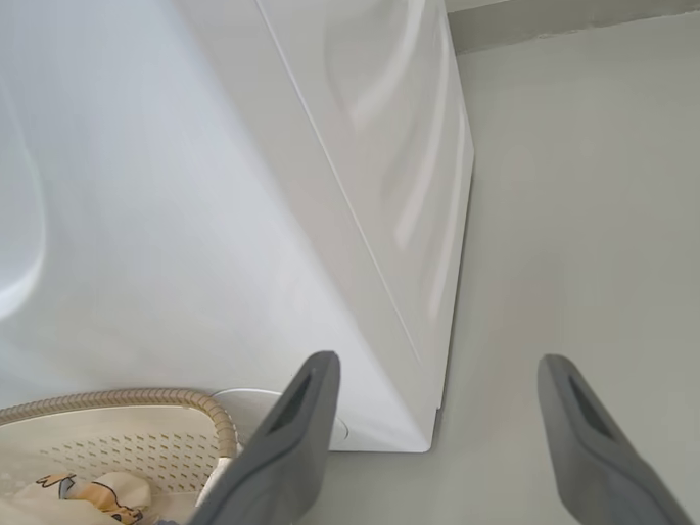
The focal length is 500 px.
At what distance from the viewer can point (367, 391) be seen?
31.7 cm

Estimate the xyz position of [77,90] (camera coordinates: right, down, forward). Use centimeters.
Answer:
(-9.6, -6.1, 19.5)

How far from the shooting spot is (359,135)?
29.2 centimetres

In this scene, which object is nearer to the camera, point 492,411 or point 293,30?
point 293,30

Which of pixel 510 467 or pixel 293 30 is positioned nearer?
pixel 293 30

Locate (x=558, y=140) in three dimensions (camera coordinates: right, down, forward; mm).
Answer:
(264, -155, 618)

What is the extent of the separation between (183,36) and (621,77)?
68.5 centimetres

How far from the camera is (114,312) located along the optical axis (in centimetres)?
30.9

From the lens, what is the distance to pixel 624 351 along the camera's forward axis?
1.279ft

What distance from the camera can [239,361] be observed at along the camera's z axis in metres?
0.322

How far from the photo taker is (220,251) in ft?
0.804

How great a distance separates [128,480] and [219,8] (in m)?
0.392

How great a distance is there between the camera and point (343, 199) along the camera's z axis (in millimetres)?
268

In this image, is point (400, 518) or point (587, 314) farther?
point (587, 314)

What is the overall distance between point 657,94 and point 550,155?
174mm

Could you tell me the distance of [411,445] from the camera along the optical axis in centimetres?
36.7

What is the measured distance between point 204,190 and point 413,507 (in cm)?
28.4

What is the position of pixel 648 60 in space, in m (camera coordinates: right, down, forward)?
(0.423, -0.289, 0.676)

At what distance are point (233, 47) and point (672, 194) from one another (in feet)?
1.569

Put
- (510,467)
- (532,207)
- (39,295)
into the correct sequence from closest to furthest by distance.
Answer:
(39,295), (510,467), (532,207)

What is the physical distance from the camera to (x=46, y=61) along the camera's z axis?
19.0 cm

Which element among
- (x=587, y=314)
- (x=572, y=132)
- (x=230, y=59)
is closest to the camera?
(x=230, y=59)

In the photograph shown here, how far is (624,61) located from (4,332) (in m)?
0.785
